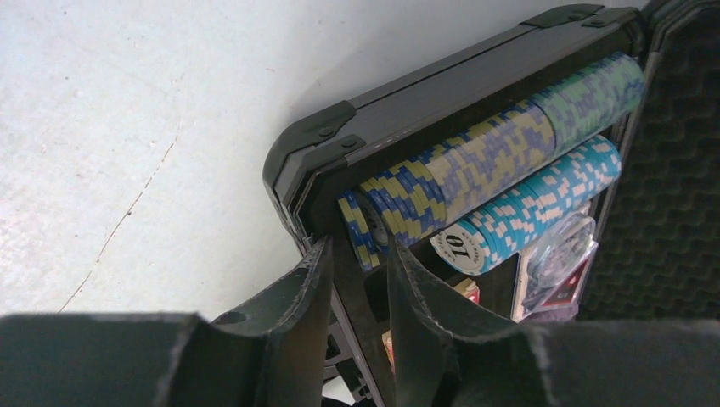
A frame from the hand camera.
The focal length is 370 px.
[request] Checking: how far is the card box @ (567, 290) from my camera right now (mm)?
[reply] 283 mm
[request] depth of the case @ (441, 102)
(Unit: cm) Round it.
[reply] 15 cm
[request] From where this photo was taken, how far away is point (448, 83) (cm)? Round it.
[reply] 17 cm
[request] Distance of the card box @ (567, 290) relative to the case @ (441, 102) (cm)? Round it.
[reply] 21 cm
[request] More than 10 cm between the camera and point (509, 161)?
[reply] Yes
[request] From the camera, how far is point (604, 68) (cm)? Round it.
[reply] 18 cm
